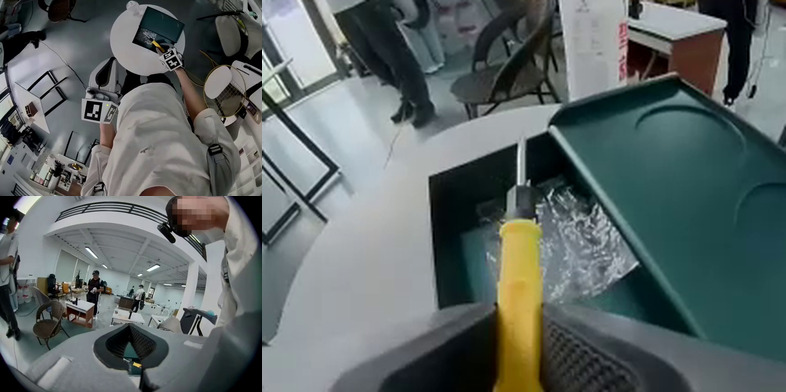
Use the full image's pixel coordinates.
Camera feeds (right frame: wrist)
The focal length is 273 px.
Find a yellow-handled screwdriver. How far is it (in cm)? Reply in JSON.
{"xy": [518, 333], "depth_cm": 9.5}
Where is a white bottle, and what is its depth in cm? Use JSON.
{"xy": [589, 8], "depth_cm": 21.2}
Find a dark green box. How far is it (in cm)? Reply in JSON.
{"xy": [747, 204], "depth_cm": 14.3}
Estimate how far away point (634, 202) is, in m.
0.162
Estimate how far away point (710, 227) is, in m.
0.140
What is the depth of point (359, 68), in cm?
327.4
